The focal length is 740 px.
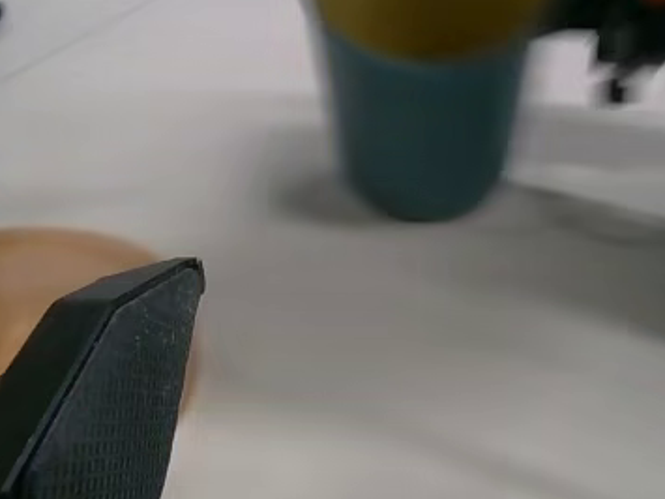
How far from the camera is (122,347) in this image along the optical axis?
7.6 cm

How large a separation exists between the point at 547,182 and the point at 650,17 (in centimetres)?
8.9

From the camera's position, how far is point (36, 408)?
65 mm

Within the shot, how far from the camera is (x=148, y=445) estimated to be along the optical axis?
0.082 m

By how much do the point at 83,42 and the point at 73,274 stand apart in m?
0.273

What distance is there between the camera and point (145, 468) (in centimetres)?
8.1

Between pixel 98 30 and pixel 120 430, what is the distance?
0.461 meters

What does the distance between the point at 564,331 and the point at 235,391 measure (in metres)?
0.109

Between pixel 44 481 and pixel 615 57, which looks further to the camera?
pixel 615 57

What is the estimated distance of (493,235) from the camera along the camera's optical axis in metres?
0.292

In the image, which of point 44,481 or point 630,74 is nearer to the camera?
point 44,481

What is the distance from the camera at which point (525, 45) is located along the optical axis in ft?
0.811

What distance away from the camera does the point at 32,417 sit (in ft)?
0.211

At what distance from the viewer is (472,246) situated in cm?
28.6

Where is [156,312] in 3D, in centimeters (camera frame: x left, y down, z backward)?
(2.0, 0.7, -8.6)

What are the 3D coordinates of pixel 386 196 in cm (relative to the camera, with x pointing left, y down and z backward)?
(-2.2, -2.1, -29.5)
